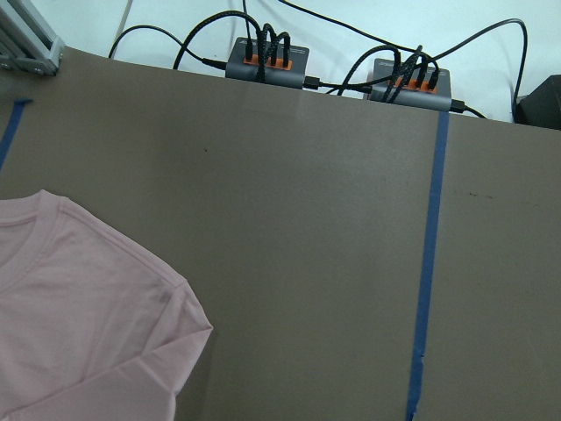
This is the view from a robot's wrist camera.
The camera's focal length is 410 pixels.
- In the actual world, the surface at (x=157, y=364) is how far from the surface at (x=226, y=141)?
- About 20.2 centimeters.
- Which lies at a shorter distance from the camera: the surface at (x=157, y=364) or the surface at (x=226, y=141)?
- That would be the surface at (x=157, y=364).
- Looking at this photo, what's the depth of the surface at (x=95, y=21)?
- The surface at (x=95, y=21) sits about 53.5 centimeters away.
- Where along the depth axis is the surface at (x=304, y=250), counting from the camera?
- 35.4 centimeters.
- Estimate how far from the lens the surface at (x=538, y=250) is.
- Roughly 35.5 centimeters from the viewpoint.
